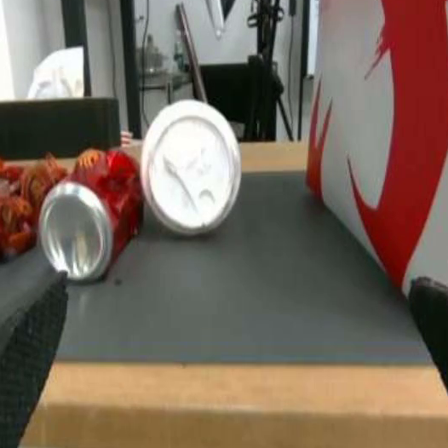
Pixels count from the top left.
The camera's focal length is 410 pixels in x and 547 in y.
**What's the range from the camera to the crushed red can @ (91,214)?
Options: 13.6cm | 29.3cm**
29.3cm

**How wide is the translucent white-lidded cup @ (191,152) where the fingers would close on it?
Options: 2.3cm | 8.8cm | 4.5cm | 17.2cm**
8.8cm

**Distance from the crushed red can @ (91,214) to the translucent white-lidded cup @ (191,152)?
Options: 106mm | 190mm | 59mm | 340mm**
106mm

